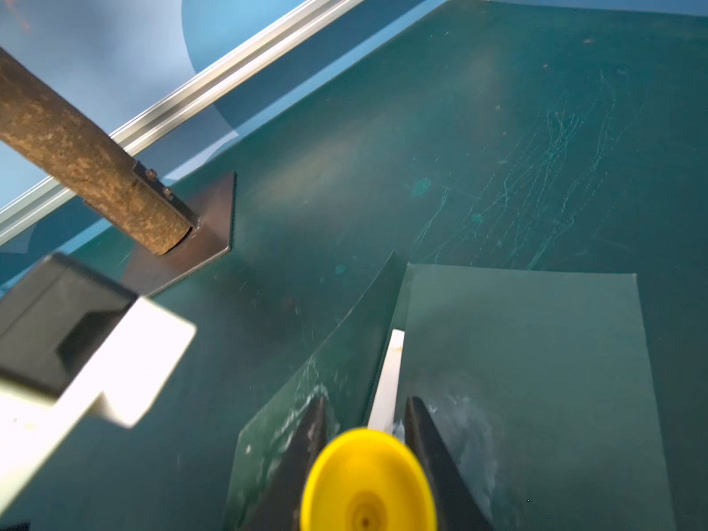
(1) Measure how far point (111, 43) and the dark-green paper envelope @ (529, 367) are from each other. Answer in a sentence.
Solution: The segment joining point (111, 43) and the dark-green paper envelope @ (529, 367) has a length of 61.0 cm.
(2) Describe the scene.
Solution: A gripper with dark fingers and a round yellow part reaches over a folded dark green sheet, with a white strip lying along the fold. The surface below is dark green and scratched. At the left, a brown cylindrical post stands on a flat metal plate, near a metal rail and a blue panel.
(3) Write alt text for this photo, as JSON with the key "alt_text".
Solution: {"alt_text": "Wrist-camera view of a gripper with a round yellow part above a folded dark green sheet on a scratched green surface."}
(4) please estimate depth for point (55, 381)
Answer in a sentence.
Solution: Point (55, 381) lies at roughly 8.6 cm from the camera.
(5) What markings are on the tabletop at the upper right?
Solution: Thin, light green scratches
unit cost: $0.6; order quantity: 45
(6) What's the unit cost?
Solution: $0.6
(7) Is it the case that the dark-green paper envelope @ (529, 367) is closer to the camera than point (277, 358)? (Y/N)
Solution: Y.
(8) Find the depth of point (621, 84). Answer in a sentence.
Solution: The estimated depth of point (621, 84) from the camera is 21.6 cm.
